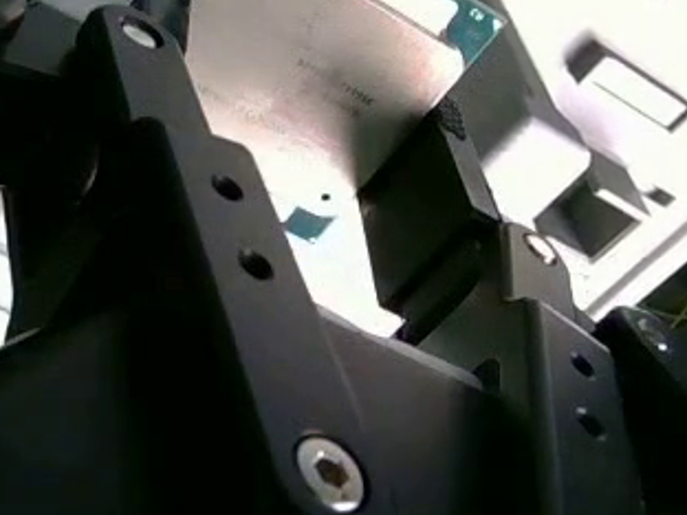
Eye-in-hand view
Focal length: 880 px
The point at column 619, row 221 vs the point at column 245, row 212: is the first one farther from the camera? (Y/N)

Y.

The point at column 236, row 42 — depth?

Around 13.7 centimeters.

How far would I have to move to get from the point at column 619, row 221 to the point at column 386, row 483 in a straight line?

Around 36.8 centimeters.

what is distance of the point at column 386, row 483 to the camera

Around 7.1 centimeters.

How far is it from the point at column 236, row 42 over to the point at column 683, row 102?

Around 31.6 centimeters.

